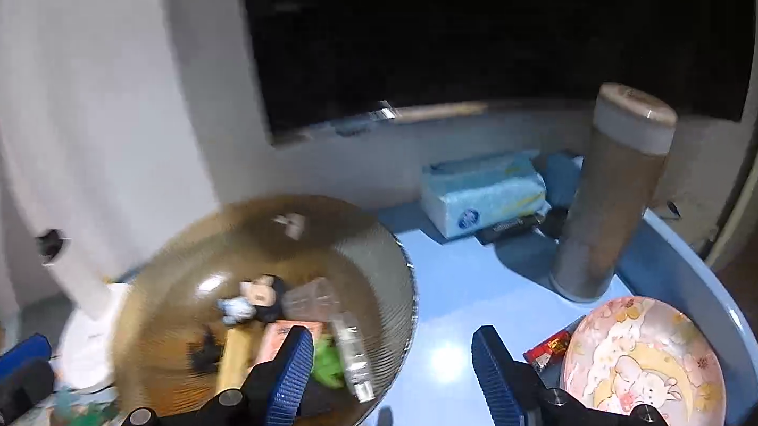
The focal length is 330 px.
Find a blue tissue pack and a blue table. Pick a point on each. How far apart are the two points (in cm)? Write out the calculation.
Blue tissue pack: at (485, 191), depth ≈ 34.0 cm
Blue table: at (450, 297), depth ≈ 31.0 cm
Gap across the image ≈ 11.8 cm
Depth gap = 34.0 - 31.0 = 3.0 cm
Total distance = sqrt(gap across the image^2 + depth gap^2) = sqrt(11.8^2 + 3.0^2) = 12.2 cm
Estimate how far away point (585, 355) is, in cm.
23.7
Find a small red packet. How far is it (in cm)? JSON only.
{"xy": [549, 345], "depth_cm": 25.2}
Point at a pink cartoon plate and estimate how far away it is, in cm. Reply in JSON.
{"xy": [647, 372], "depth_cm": 21.3}
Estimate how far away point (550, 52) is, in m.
0.217
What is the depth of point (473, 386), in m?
0.242
